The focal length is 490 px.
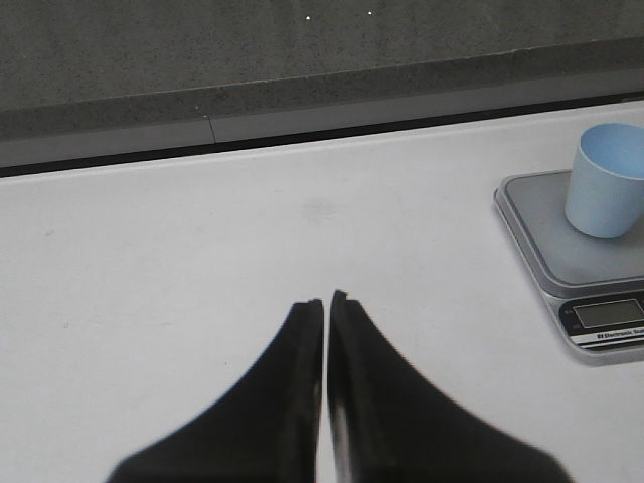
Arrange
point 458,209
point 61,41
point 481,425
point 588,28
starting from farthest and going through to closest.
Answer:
point 61,41
point 588,28
point 458,209
point 481,425

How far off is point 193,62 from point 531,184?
42.5 cm

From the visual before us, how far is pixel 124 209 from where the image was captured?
581 mm

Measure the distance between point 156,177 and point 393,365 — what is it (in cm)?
58.2

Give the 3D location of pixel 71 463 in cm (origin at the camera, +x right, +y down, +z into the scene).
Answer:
(-19.2, 18.7, 38.0)

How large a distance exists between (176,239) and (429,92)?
34.9 cm

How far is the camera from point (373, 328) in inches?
4.07

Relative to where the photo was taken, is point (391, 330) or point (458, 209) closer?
point (391, 330)

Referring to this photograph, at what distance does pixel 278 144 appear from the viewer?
65.3 centimetres

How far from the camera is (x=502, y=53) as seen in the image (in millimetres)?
582

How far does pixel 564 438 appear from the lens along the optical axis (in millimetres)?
367

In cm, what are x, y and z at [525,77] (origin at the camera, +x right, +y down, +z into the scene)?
(24.9, -17.3, 61.0)

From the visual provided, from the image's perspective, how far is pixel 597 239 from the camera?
449 mm

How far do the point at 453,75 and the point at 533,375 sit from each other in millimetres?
357

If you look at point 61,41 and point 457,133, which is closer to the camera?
point 457,133

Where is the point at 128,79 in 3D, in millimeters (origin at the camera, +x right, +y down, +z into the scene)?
(-236, -169, 603)

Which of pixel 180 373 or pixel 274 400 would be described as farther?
pixel 180 373

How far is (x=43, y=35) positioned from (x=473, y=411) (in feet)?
2.43

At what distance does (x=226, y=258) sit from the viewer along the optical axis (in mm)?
517

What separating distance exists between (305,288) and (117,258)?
208 millimetres

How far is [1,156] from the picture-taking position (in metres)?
0.63

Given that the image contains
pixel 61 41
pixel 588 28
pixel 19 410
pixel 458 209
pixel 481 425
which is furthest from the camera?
pixel 61 41

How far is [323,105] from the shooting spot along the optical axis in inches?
24.11
